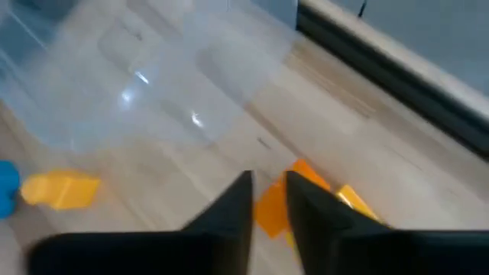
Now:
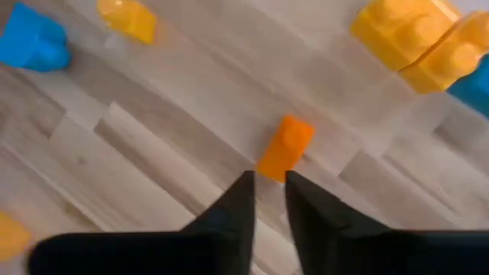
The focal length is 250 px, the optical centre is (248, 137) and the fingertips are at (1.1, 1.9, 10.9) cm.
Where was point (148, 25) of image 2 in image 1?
[86, 192]
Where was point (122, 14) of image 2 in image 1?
[47, 194]
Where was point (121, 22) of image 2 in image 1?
[46, 201]
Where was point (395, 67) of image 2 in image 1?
out of view
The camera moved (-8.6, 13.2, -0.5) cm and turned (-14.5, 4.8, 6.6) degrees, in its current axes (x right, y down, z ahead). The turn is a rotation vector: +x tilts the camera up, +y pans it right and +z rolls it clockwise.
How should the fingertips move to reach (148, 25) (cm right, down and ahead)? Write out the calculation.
In image 1: (86, 192)
Lens distortion: small
Corrected for the turn = (86, 192) rotated by (14.5, -4.8, -6.6) degrees = (65, 149)
Parallax in y = 149 − 25 = 124 px
Pixels from centre = 149 − 137 = 12 px
Depth = (focal length × move down − pixels from centre × move ahead) ÷ parallax = (250 × 13.2 − 12 × (-0.5)) ÷ 124 = (3300 − (-6)) ÷ 124 = 3306 ÷ 124 = 26.7 cm
Right of the camera ≈ -10.9 cm
Down from the camera ≈ -12.1 cm
Offset = (right, down, depth) − fingertips = (-10.9, -12.1, 26.7) − (1.1, 1.9, 10.9) = (-12.0, -14.0, 15.8) cm
Is that point where the fingertips would close? no
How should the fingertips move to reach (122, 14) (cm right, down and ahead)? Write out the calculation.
In image 1: (47, 194)
Lens distortion: small
Corrected for the turn = (47, 194) rotated by (14.5, -4.8, -6.6) degrees = (23, 156)
Parallax in y = 156 − 14 = 142 px
Pixels from centre = 156 − 137 = 19 px
Depth = (focal length × move down − pixels from centre × move ahead) ÷ parallax = (250 × 13.2 − 19 × (-0.5)) ÷ 142 = (3300 − (-9.5)) ÷ 142 = 3309.5 ÷ 142 = 23.3 cm
Right of the camera ≈ -12.0 cm
Down from the camera ≈ -11.7 cm
Offset = (right, down, depth) − fingertips = (-12.0, -11.7, 23.3) − (1.1, 1.9, 10.9) = (-13.1, -13.6, 12.4) cm
Is that point where the fingertips would close? no
